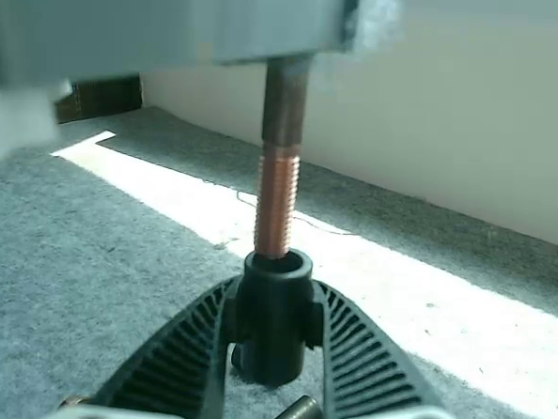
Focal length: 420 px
the spot at pixel (216, 395)/the upright black sleeve at pixel (273, 311) closer to camera: the spot at pixel (216, 395)
the spot at pixel (193, 35)/the spot at pixel (555, 132) closer to camera: the spot at pixel (193, 35)
the spot at pixel (538, 183)/the spot at pixel (132, 7) closer to camera: the spot at pixel (132, 7)
the spot at pixel (451, 167)/the spot at pixel (368, 355) closer to camera: the spot at pixel (368, 355)
the upright black sleeve at pixel (273, 311) distance from the spot at pixel (451, 167): 0.408 meters
measured distance the spot at pixel (132, 7) to the spot at pixel (555, 132): 0.437 meters
